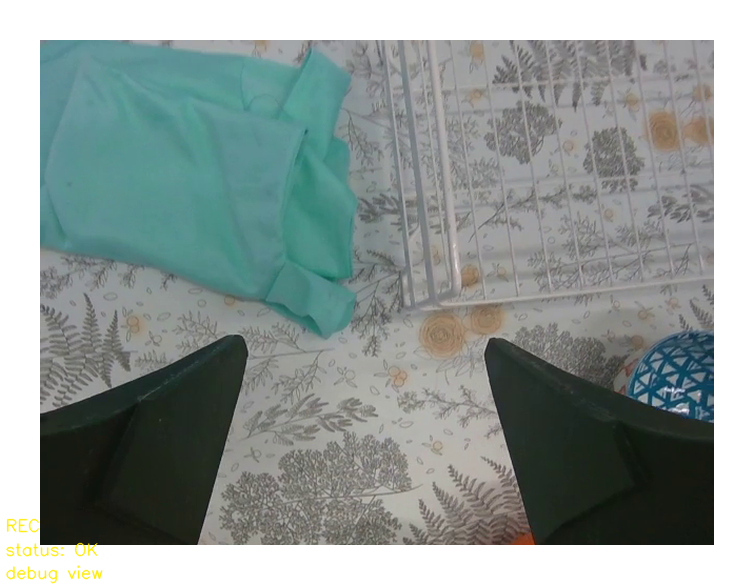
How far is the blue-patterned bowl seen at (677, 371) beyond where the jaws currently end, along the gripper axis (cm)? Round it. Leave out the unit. 9
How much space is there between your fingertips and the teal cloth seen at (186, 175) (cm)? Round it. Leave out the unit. 25
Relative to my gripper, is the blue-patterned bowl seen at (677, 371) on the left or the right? right
